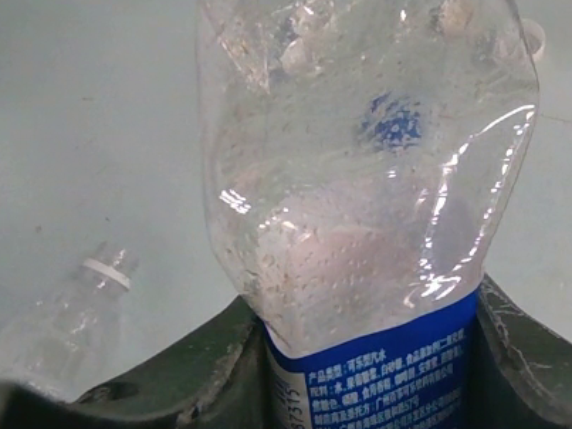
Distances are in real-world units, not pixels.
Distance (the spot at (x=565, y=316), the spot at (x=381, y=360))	25.9 cm
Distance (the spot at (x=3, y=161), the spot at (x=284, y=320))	47.2 cm
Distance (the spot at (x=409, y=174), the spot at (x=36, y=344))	33.2 cm
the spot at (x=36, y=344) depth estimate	37.5 cm
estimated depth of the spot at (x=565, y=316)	31.4 cm
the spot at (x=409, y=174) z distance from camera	9.4 cm
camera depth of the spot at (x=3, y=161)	50.9 cm
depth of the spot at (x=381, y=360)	9.7 cm
